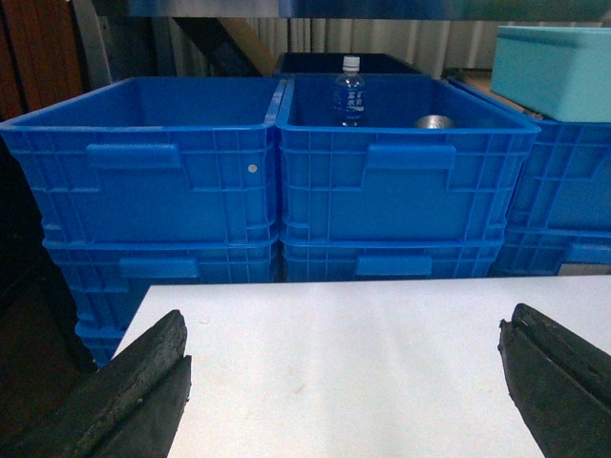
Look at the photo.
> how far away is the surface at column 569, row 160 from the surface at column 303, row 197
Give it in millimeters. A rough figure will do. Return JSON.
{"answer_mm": 356}
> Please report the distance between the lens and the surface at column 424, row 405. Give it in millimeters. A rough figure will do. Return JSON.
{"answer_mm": 367}
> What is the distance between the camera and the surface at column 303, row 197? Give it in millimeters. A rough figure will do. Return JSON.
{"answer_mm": 490}
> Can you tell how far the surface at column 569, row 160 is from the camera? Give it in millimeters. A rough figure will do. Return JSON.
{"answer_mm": 508}
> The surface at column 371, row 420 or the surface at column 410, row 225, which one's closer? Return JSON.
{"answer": "surface at column 371, row 420"}
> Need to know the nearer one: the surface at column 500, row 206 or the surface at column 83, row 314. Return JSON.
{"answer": "surface at column 500, row 206"}
